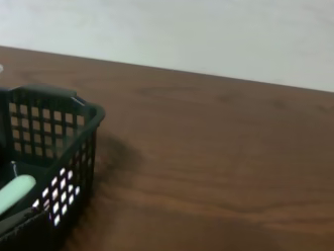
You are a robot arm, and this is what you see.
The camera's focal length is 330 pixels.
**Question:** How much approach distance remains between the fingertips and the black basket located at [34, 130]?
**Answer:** 22.4 cm

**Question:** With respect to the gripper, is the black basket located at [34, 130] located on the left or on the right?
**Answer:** left

